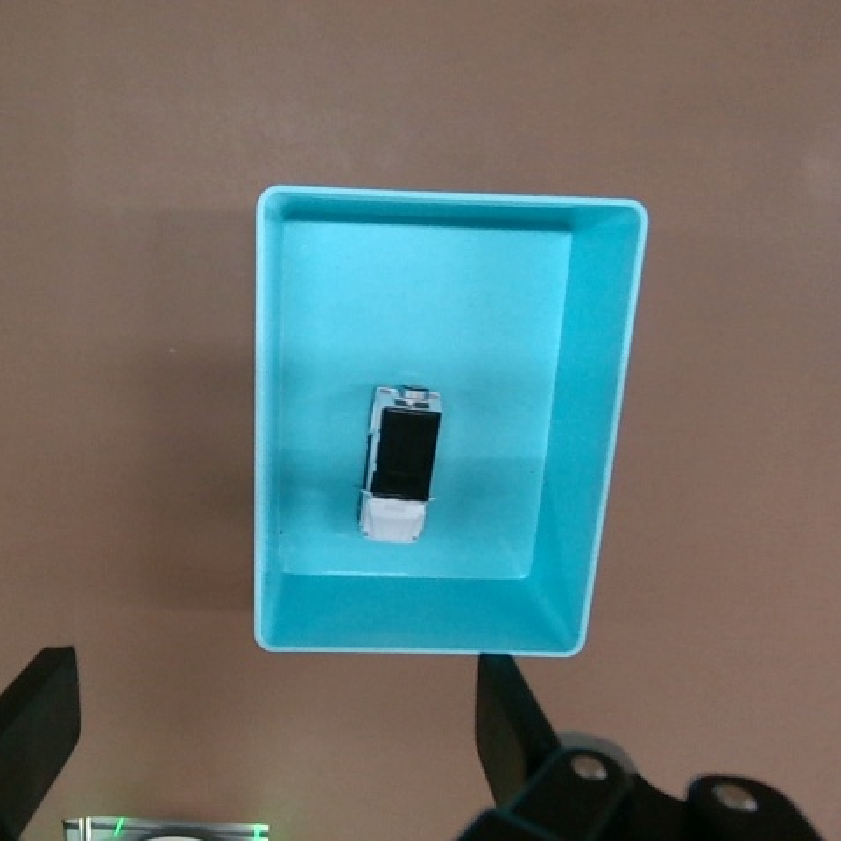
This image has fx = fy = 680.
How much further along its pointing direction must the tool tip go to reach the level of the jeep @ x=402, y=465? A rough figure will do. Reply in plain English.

The forward distance from the fingertips along the gripper's axis to the jeep @ x=402, y=465 is 34 centimetres.

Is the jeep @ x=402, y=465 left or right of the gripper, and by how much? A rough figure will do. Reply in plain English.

Centering the tool tip on the jeep @ x=402, y=465 calls for a sideways translation of 7 centimetres to the right.

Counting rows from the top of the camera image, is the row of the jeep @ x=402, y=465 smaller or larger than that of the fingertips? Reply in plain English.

The row number is smaller for the jeep @ x=402, y=465.

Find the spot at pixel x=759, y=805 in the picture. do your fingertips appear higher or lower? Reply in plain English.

In the picture, the fingertips appear higher than the spot at pixel x=759, y=805.

